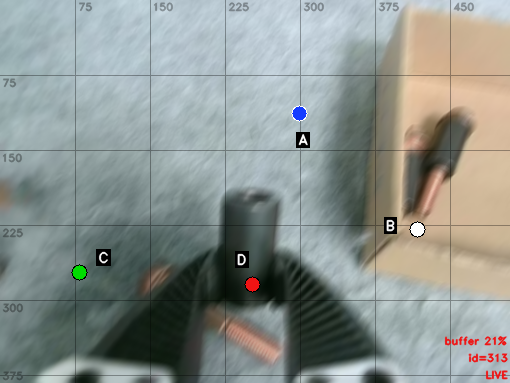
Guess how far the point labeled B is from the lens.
about 19.5 centimeters
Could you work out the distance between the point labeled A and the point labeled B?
about 10.1 centimeters
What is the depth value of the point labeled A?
about 23.3 centimeters
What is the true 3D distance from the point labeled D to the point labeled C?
about 11.4 centimeters
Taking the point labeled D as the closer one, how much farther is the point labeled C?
about 7.1 centimeters
